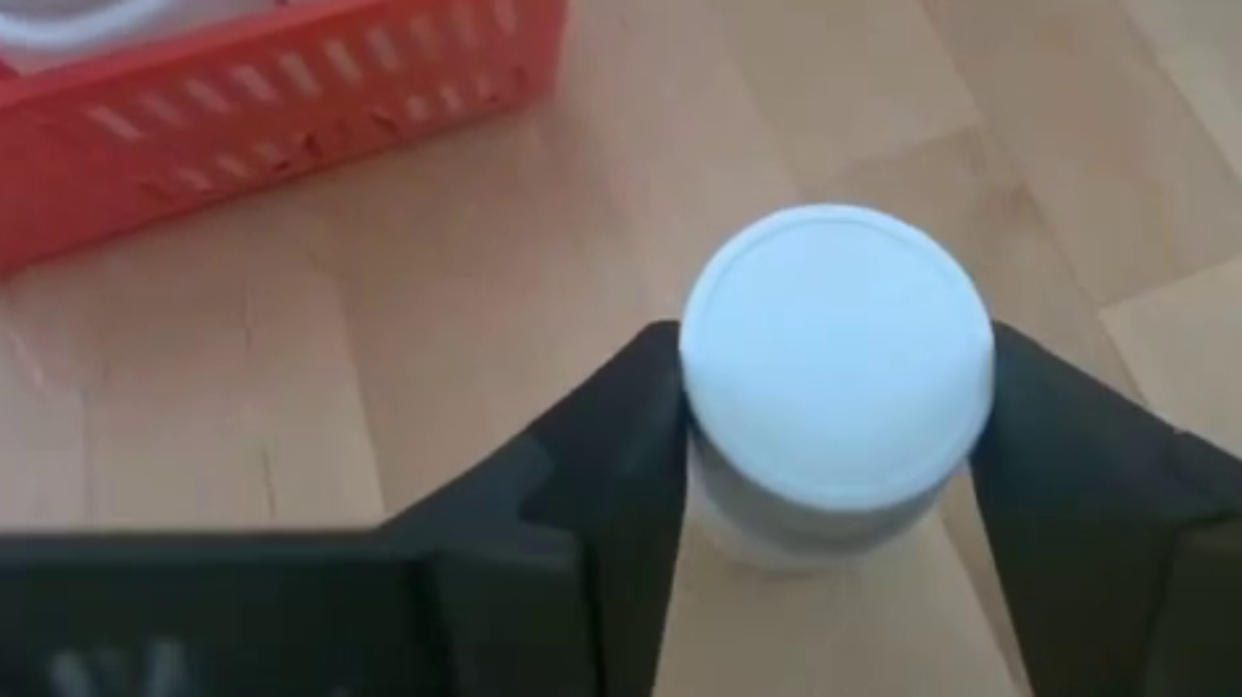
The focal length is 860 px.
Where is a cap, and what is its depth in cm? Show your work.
Location: (838, 330)
Endpoints: (835, 206), (835, 508)
Size in the image = 508 - 206 = 302 px
Real size: about 3.7 cm
Depth = focal length * real size / size in the image = 860 * 3.7 / 302 = 10.5 cm
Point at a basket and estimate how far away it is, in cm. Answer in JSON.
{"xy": [61, 156], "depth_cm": 13.9}
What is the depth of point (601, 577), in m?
0.062
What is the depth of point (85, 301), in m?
0.163
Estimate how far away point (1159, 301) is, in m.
0.178
